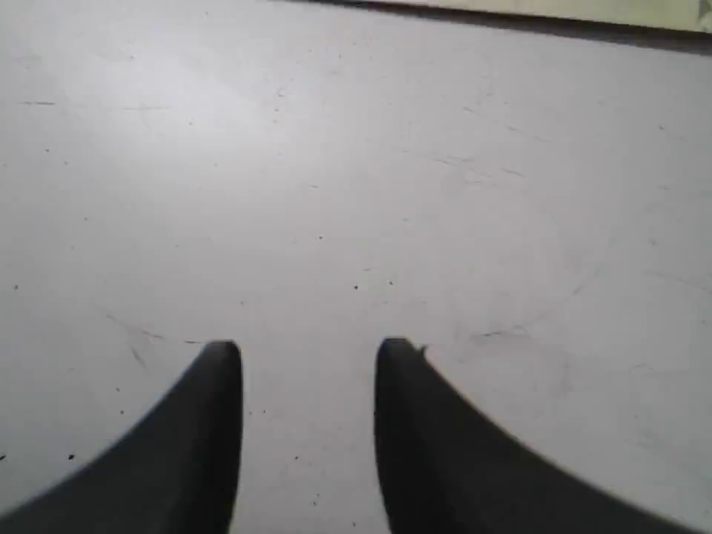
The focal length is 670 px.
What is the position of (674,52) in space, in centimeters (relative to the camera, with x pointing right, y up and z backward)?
(11.4, 7.8, -24.8)

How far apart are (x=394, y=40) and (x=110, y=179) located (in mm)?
110

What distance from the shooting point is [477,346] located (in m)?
0.236

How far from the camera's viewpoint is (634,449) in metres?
0.244

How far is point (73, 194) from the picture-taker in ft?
0.713

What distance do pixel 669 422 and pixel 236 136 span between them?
17.9 cm

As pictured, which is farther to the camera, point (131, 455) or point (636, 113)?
point (636, 113)

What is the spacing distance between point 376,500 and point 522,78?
15.4 cm

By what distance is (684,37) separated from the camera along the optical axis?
0.249m

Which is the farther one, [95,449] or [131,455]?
[95,449]

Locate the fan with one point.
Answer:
(576, 11)

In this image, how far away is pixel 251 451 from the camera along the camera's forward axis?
0.737 ft

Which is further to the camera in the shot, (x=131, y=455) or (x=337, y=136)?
(x=337, y=136)

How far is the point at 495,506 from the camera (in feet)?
0.228

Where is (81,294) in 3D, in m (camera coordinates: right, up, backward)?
(-0.091, -0.009, -0.217)

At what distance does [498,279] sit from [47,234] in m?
0.154

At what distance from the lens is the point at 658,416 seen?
245 millimetres

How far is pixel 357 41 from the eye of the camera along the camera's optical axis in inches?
9.12
